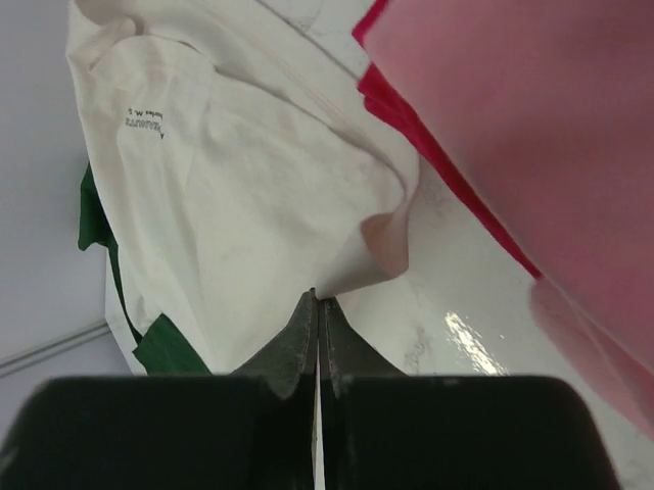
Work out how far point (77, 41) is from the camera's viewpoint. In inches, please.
about 13.2 inches
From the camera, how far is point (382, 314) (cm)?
about 23.4 centimeters
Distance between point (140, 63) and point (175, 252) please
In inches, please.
about 6.9 inches
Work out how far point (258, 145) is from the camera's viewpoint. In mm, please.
about 260 millimeters
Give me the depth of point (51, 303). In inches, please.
about 29.0 inches
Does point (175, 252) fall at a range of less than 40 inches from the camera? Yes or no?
yes
